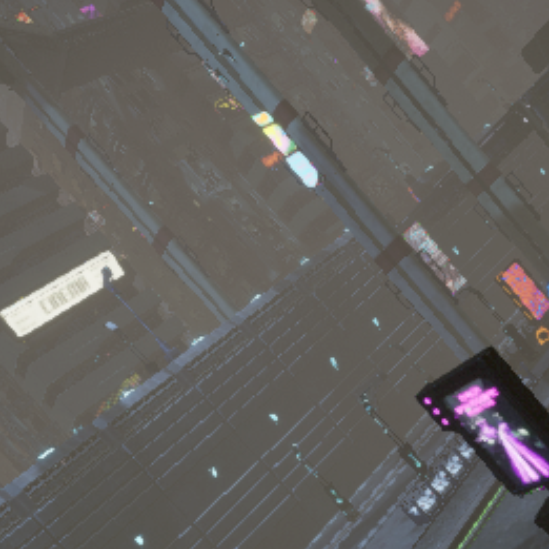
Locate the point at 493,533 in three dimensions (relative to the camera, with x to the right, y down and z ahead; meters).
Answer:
(8.21, 9.64, 23.30)

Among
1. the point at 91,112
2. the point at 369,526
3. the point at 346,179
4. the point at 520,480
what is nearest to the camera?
the point at 520,480

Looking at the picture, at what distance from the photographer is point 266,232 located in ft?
213

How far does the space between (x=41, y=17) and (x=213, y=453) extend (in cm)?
4594

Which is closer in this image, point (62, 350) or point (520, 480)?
point (520, 480)

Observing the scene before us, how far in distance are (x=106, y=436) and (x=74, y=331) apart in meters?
17.8

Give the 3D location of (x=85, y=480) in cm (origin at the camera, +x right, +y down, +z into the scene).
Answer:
(-1025, 1123, 3564)

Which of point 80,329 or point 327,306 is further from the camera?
point 80,329

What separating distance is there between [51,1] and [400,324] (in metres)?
42.7

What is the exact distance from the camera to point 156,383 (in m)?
41.0

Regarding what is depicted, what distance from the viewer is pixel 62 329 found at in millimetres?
52728

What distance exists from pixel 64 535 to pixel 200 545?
7345mm

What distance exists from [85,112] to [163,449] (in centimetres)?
4175

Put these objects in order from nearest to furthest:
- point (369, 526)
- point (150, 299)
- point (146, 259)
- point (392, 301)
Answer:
1. point (369, 526)
2. point (392, 301)
3. point (150, 299)
4. point (146, 259)

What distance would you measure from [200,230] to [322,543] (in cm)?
3739

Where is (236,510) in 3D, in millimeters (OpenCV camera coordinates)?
(-2289, 13954, 38050)

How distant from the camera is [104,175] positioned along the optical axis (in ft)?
167

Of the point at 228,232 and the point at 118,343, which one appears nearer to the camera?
the point at 118,343

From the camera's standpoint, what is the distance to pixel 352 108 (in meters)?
81.2

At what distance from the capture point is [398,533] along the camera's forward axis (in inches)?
1098

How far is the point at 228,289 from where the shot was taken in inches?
2620

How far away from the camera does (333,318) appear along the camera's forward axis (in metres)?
48.6

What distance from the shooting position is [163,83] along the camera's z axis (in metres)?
70.5
